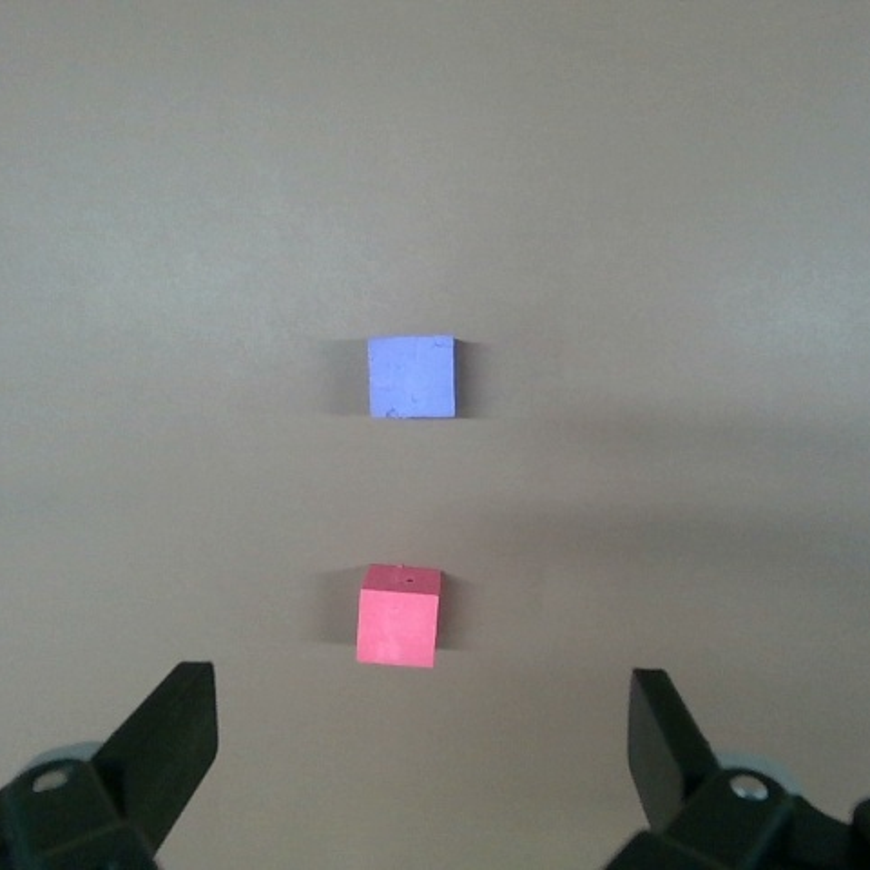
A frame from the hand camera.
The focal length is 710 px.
Q1. For the fingers to point straight at the blue-purple cube at column 412, row 367, how much horizontal and vertical travel is needed, in cm?
A1. left: 3.1 cm and up: 8.6 cm

Q2. Distance between end-effector fingertips and the red-pink cube at column 399, row 597, in cm?
A2. roughly 37.7 cm

Q3. Report the distance the blue-purple cube at column 412, row 367 lies ahead of the fingertips along the gripper's heading. (Unit: cm)
A3. roughly 35.3 cm

